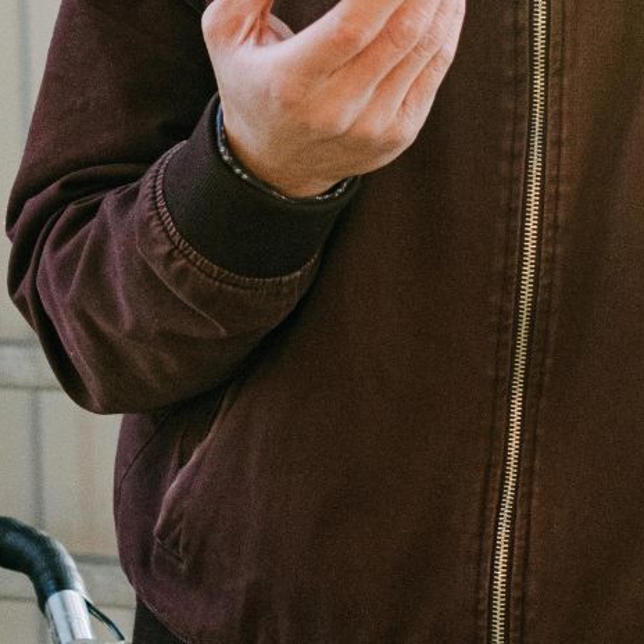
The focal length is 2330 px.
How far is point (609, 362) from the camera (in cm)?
143.2
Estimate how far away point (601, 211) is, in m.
1.446
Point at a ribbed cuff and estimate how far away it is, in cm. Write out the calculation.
Location: (243, 211)
Edge pixels: (164, 168), (317, 251)
Apparent span = √((317 − 164)² + (251 − 168)²) = 174 px
Actual span ≈ 10.1 cm
Distance from the camera = focal length × actual span ÷ apparent span = 2330 × 10.1 ÷ 174 = 135.2 cm
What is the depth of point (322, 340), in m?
1.469
